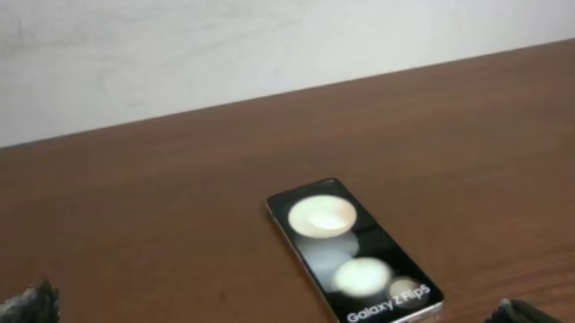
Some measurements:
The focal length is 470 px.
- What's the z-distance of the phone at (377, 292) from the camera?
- 31.1 cm
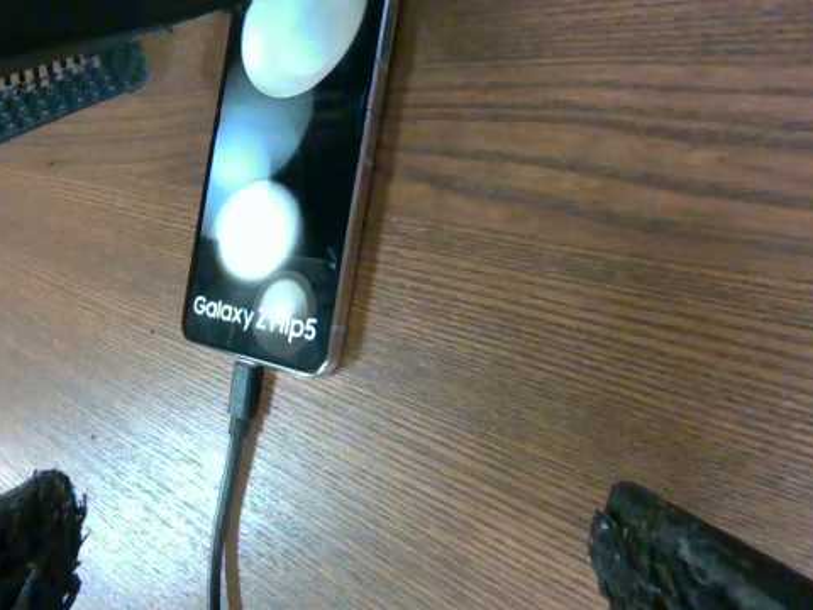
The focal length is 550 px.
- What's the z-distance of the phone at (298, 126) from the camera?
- 18.2 cm
